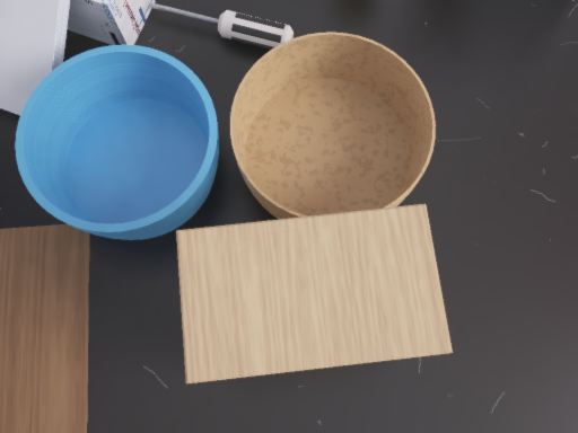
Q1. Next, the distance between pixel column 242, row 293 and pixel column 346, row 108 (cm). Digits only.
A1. 17.9

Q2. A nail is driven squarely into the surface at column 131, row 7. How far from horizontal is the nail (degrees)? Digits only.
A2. 0

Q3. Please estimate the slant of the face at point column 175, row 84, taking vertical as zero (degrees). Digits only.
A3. 7

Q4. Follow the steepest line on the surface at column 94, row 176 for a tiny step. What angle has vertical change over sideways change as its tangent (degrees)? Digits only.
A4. 0

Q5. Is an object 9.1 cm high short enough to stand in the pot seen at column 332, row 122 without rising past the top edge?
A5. No.

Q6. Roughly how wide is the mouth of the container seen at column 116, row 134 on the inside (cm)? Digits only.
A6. 9.8

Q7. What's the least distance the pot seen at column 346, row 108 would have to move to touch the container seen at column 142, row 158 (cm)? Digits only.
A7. 0.7

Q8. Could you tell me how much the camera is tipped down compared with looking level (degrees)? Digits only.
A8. 75

